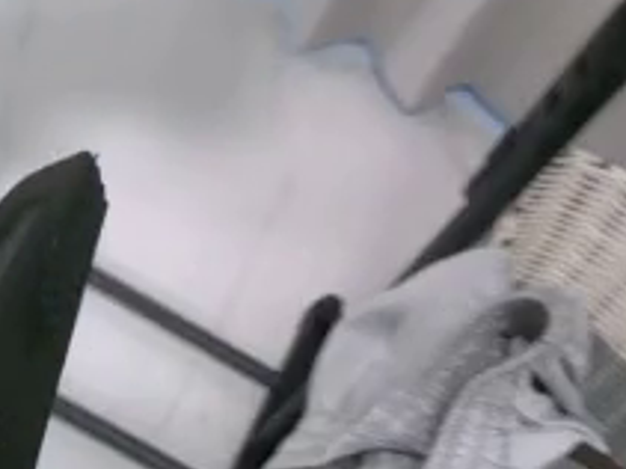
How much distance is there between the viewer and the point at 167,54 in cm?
122.0

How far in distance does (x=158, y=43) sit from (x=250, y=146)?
0.181 m

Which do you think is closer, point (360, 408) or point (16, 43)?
point (360, 408)

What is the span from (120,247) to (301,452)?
51.3 centimetres

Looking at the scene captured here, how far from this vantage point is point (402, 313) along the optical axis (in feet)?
1.987

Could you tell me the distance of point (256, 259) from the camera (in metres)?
1.098

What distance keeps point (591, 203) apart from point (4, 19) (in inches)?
28.73

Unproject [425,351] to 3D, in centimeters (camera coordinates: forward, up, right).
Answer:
(56.9, -6.8, 6.7)

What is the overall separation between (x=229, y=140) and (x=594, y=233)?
0.526 meters

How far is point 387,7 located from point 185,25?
0.872 feet

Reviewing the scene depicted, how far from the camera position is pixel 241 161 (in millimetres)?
1172

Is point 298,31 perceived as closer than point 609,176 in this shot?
No

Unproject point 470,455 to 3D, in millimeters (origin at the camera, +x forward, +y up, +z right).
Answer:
(495, -113, 81)

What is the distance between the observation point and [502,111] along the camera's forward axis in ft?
4.490

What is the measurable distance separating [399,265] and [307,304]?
144mm

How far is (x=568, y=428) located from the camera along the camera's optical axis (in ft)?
1.637

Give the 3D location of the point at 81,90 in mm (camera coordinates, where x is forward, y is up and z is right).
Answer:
(1135, 167, -264)

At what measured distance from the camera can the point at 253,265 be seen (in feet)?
3.586

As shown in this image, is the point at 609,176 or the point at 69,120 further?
the point at 69,120

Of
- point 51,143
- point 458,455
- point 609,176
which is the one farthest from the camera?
point 51,143

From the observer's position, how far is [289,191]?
3.854 ft

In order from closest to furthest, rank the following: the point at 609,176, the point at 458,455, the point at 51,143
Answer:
the point at 458,455 < the point at 609,176 < the point at 51,143

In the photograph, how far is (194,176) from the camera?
3.701 feet
